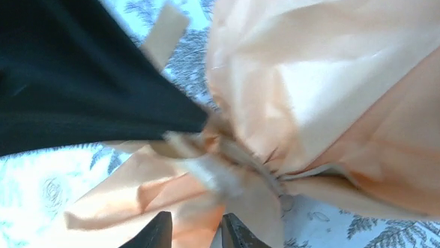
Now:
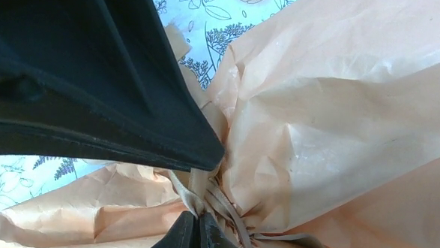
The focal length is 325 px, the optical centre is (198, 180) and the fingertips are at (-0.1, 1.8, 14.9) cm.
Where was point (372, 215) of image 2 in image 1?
[389, 129]
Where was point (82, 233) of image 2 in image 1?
[130, 210]
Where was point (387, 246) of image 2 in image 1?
[414, 156]
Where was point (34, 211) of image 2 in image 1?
[88, 203]
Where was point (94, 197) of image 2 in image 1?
[132, 179]
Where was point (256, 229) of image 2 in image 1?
[280, 171]
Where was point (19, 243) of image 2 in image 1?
[84, 229]
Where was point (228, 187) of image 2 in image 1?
[243, 140]
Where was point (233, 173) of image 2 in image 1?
[244, 126]
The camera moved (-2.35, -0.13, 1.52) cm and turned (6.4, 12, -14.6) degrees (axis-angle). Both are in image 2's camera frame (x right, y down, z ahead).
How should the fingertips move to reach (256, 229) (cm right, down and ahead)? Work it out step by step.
Match in image 1: (280, 171)
Lens distortion: small
With the camera's turn undone = (280, 171) rotated by (-6.4, -12, 14.6) degrees = (206, 219)
Parallax in x = 206 - 256 = -50 px
Pixels from centre = 206 - 198 = 8 px
Depth = (focal length * move right - pixels from centre * move ahead) / parallax = (325 * (-2.35) - 8 * 1.52) / (-50) = (-763.75 - 12.16) / (-50) = -775.91 / (-50) = 15.5 cm
Right of the camera = (x - centre x) * depth / focal length = (256 - 198) * 15.5 / 325 = 2.8 cm
Down from the camera = (y - centre y) * depth / focal length = (229 - 180) * 15.5 / 325 = 2.3 cm
From the fingertips = (right, down, depth) - fingertips = (2.8, 2.3, 15.5) - (-0.1, 1.8, 14.9) = (2.9, 0.5, 0.6) cm
If I closed now, would that point be between the fingertips? maybe
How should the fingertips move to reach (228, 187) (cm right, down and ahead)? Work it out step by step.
Match in image 1: (243, 140)
Lens distortion: small
With the camera's turn undone = (243, 140) rotated by (-6.4, -12, 14.6) degrees = (179, 180)
Parallax in x = 179 - 228 = -49 px
Pixels from centre = 179 - 198 = -19 px
Depth = (focal length * move right - pixels from centre * move ahead) / parallax = (325 * (-2.35) - (-19) * 1.52) / (-49) = (-763.75 - (-28.88)) / (-49) = -734.87 / (-49) = 15.0 cm
Right of the camera = (x - centre x) * depth / focal length = (228 - 198) * 15.0 / 325 = 1.4 cm
Down from the camera = (y - centre y) * depth / focal length = (187 - 180) * 15.0 / 325 = 0.3 cm
From the fingertips = (right, down, depth) - fingertips = (1.4, 0.3, 15.0) - (-0.1, 1.8, 14.9) = (1.5, -1.5, 0.1) cm
If I closed now, would that point be between the fingertips? maybe
